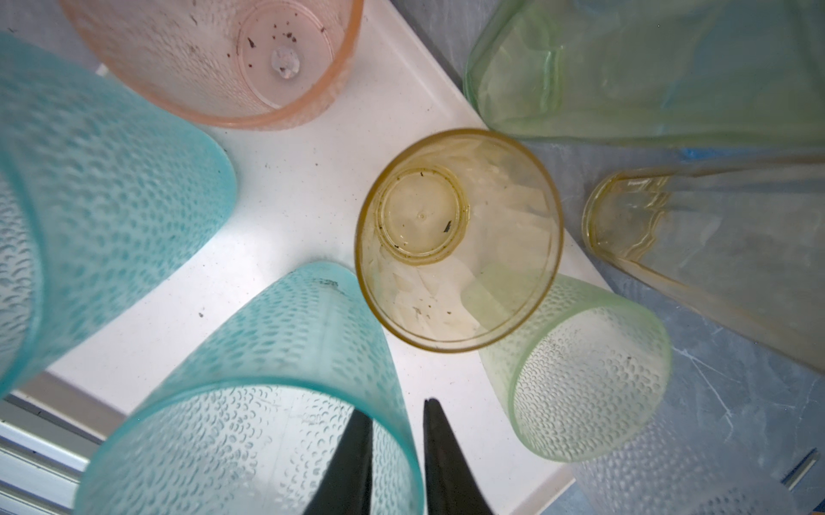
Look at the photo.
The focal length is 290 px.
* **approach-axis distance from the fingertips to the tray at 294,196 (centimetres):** 9.4
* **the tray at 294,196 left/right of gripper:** left
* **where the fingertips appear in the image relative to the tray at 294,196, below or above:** below
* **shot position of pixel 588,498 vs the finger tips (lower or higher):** lower
